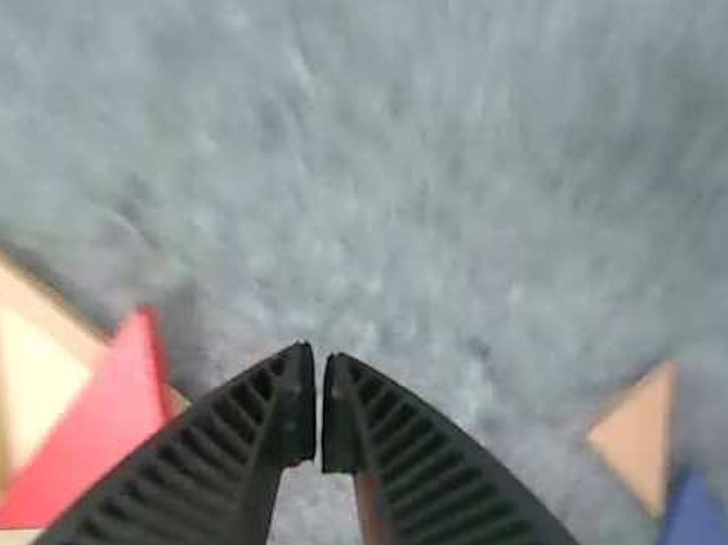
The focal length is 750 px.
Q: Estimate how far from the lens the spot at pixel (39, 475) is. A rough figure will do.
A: roughly 0.23 m
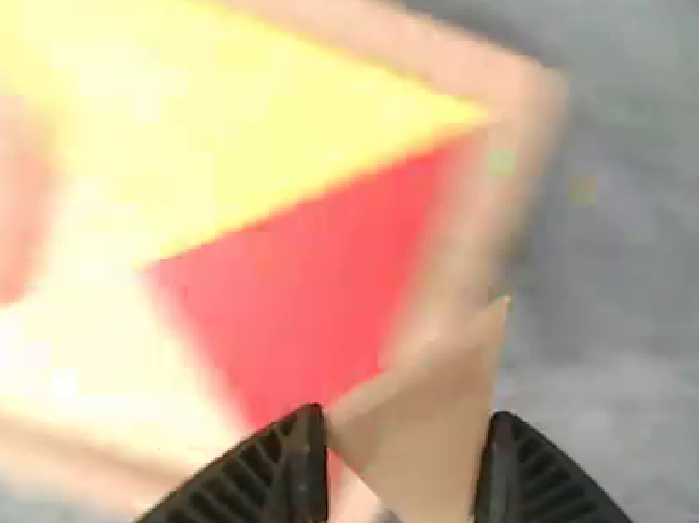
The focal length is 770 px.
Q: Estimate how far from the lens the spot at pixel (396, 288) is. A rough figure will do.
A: roughly 0.15 m
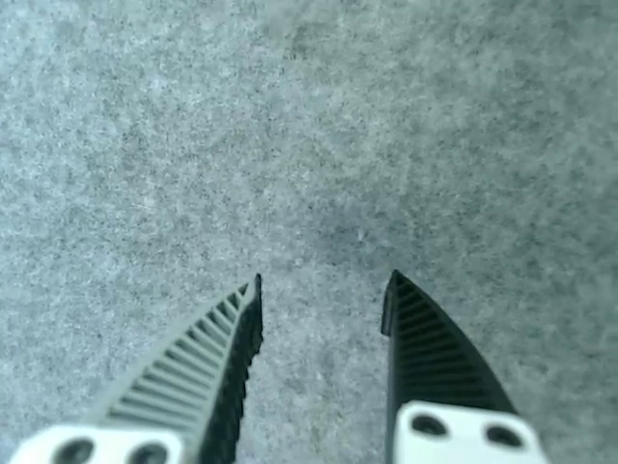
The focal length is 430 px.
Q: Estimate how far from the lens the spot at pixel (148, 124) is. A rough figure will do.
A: roughly 0.16 m
